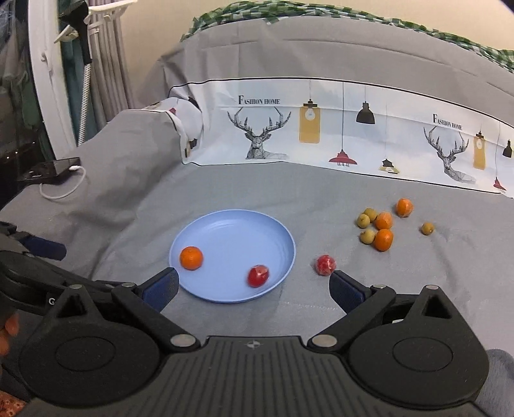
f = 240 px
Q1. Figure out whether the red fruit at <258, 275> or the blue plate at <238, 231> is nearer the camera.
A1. The red fruit.

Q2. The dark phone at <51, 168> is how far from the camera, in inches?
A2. 13 in.

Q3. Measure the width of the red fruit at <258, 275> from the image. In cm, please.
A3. 3 cm.

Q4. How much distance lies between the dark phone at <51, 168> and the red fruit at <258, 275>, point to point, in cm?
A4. 43 cm.

